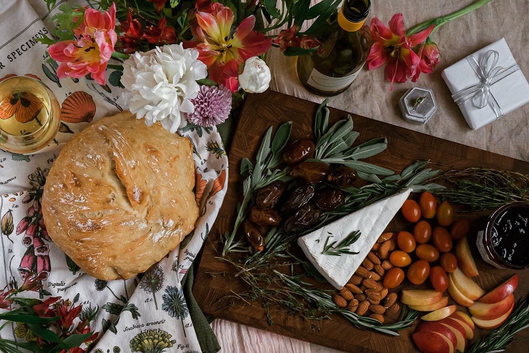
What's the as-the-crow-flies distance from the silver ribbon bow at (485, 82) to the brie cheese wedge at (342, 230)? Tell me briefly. I'd say 29.3 cm.
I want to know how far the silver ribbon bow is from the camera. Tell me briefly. The camera is 80.4 cm from the silver ribbon bow.
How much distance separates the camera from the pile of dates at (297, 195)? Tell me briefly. Around 74.3 cm.
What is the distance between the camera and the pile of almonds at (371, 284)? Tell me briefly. It's about 76.5 cm away.
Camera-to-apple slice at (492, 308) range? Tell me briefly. Looks like 76.5 cm.
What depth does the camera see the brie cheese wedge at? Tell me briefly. The camera is 75.0 cm from the brie cheese wedge.
